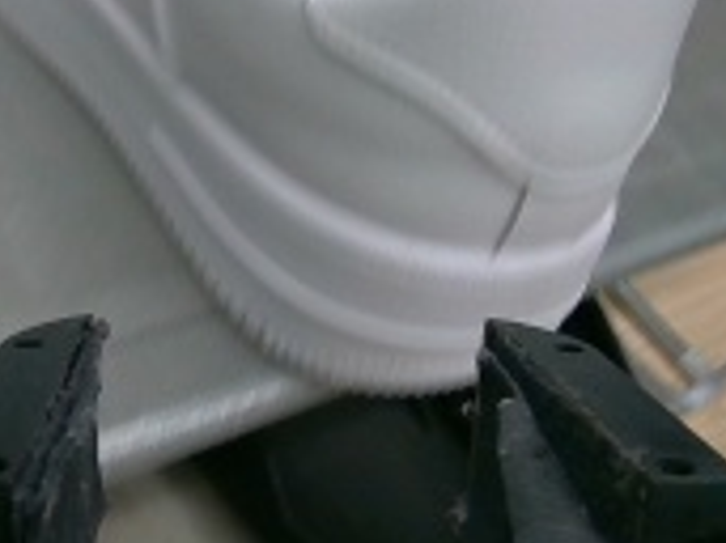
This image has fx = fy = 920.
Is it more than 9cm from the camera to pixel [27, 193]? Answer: yes
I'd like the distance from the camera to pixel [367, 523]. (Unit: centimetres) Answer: around 35.6cm
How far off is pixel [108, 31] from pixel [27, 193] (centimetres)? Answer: around 4.4cm
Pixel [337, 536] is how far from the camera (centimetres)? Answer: around 34.8cm
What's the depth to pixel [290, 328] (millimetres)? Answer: around 203mm
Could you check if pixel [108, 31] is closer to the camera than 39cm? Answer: yes
